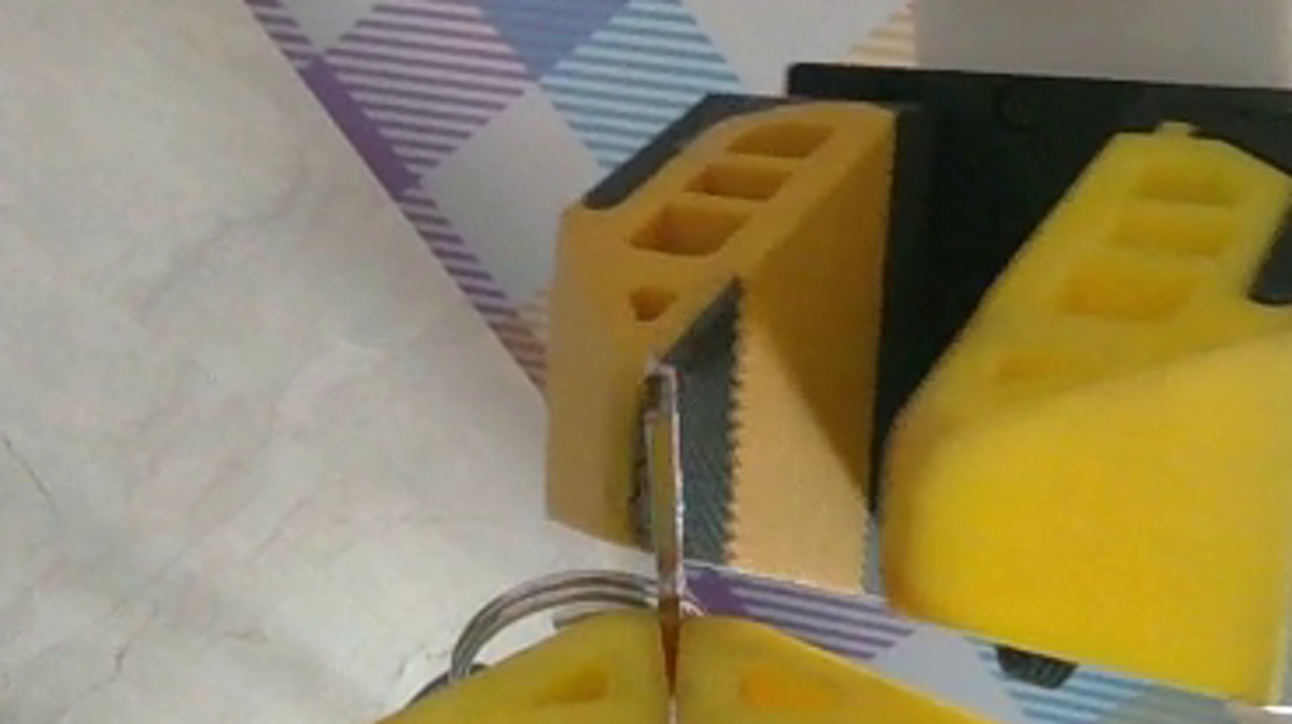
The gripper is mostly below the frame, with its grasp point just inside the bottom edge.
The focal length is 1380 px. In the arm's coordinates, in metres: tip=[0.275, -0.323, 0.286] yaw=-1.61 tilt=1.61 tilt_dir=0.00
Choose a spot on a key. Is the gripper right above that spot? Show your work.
Key: pixel (663, 508)
Going straight down, the gripper lands: below the image
Gap right in the image ≈ -0.005 m
Gap up in the image ≈ 0.014 m
Image right, in the arm's axes = (cos(yaw), sin(yaw)) = (cos(-1.61), sin(-1.61)) = (-0.039, -0.999)
Image up, in the arm's axes = (-sin(yaw), cos(yaw)) = (0.999, -0.039)
Move = gap right × image right + gap up × image up = -0.005 × (-0.039, -0.999) + 0.014 × (0.999, -0.039) = (0.014, 0.004) m
New position = tip + move = (0.275, -0.323) + (0.014, 0.004) = (0.289, -0.319) m
Length of the move = √(0.014² + 0.004²) = 0.015 m
Lined up (within 0.02 m)? 0.015 < 0.02, so yes
